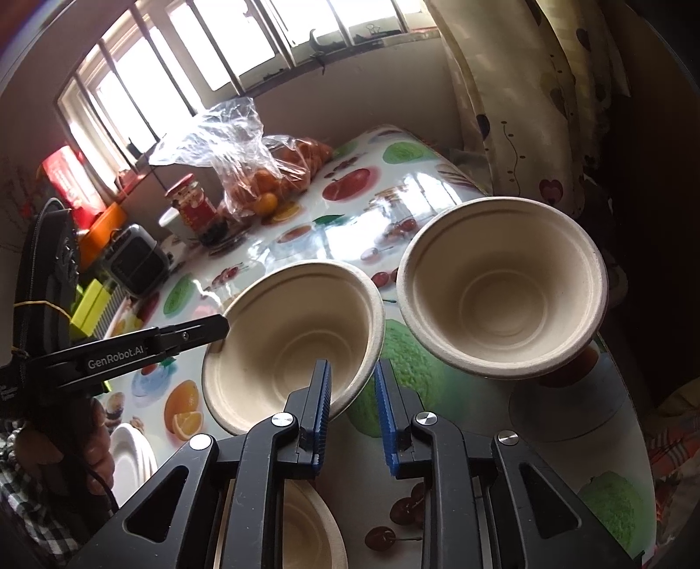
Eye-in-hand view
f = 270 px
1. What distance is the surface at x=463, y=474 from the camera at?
Approx. 2.0 inches.
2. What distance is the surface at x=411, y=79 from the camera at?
Approx. 17.9 inches.
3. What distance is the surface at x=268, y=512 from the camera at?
Approx. 1.7 inches.
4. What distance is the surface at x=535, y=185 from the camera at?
Approx. 12.7 inches.
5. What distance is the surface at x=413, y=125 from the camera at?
Approx. 21.3 inches.
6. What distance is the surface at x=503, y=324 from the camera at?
Approx. 6.4 inches.
